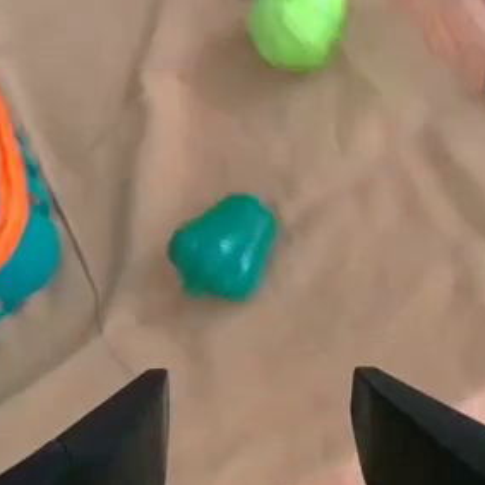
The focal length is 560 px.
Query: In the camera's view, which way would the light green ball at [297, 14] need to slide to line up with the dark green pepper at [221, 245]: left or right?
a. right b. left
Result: b
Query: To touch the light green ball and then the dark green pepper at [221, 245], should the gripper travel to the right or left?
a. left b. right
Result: a
